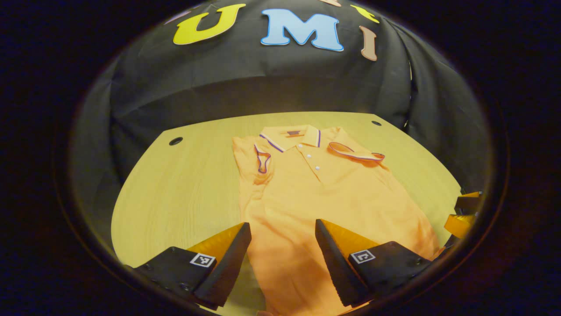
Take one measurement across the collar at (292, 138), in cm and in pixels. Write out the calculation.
Physical span ≈ 14.8 cm
Edges: (266, 139), (320, 137)
Apparent span = sqrt((320 - 266)^2 + (139 - 137)^2) = 54 px
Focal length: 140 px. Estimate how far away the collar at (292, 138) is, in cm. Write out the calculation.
Depth = focal length * physical span / apparent span = 140 * 14.8 / 54 = 38.4 cm
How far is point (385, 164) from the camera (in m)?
0.273
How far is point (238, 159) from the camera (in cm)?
29.2
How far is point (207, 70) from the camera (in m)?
0.417
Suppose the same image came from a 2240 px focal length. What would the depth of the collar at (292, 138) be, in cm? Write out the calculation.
Depth = focal length * physical span / apparent span = 2240 * 14.8 / 54 = 613.9 cm
